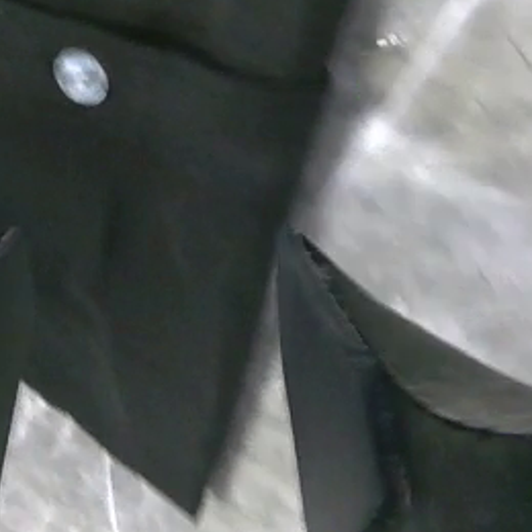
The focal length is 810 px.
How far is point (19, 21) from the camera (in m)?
0.209
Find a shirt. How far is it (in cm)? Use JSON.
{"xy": [185, 338], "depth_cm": 22.5}
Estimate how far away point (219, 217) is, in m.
0.201
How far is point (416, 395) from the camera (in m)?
0.074
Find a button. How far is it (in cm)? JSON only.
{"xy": [80, 76], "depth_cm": 20.4}
